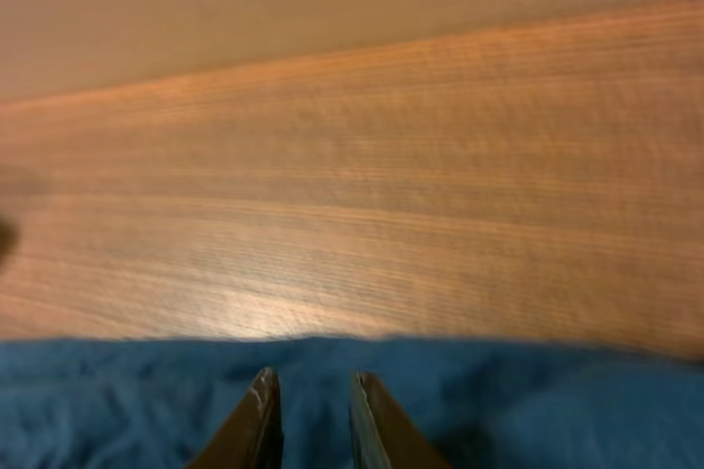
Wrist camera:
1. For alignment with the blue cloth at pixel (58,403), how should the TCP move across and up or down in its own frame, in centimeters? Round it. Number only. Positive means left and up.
[13, -8]
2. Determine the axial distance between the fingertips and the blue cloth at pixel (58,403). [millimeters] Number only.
74
